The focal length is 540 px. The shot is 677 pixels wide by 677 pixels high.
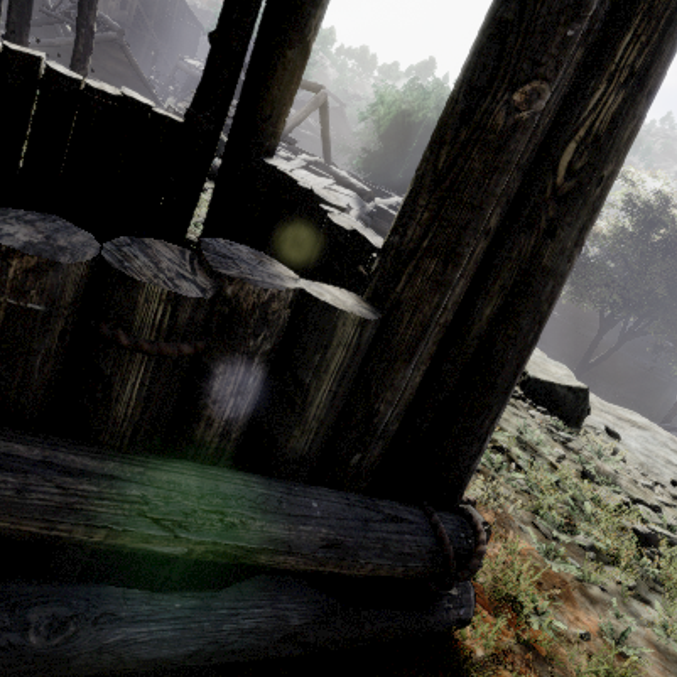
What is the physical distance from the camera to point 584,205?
1772mm

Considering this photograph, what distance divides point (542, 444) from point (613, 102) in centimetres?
319

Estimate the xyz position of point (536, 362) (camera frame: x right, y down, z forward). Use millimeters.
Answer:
(2036, 226, 6006)

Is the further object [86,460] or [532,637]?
[532,637]

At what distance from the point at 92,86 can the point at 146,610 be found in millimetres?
3700

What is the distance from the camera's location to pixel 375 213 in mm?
19288

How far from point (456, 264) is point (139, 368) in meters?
0.96

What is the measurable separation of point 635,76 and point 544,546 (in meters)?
2.40

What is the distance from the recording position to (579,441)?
5144 mm

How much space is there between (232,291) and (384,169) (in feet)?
117

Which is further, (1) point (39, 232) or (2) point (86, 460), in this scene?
(2) point (86, 460)

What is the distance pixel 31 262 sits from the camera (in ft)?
3.16

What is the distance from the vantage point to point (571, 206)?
177 cm

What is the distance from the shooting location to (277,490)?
4.85ft

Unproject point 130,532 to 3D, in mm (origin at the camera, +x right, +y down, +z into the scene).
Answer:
(-475, 440, 1209)

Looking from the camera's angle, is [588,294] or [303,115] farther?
[588,294]

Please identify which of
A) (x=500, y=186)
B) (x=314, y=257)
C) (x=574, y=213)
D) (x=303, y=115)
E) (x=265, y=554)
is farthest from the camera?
(x=303, y=115)

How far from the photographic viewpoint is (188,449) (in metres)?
1.45

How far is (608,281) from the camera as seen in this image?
2789 centimetres

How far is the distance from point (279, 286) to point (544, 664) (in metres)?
2.04

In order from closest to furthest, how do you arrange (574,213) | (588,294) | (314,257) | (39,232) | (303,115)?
(39,232) → (574,213) → (314,257) → (303,115) → (588,294)

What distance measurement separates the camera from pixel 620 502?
4013mm

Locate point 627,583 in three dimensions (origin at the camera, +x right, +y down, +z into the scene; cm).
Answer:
(150, 128, 316)
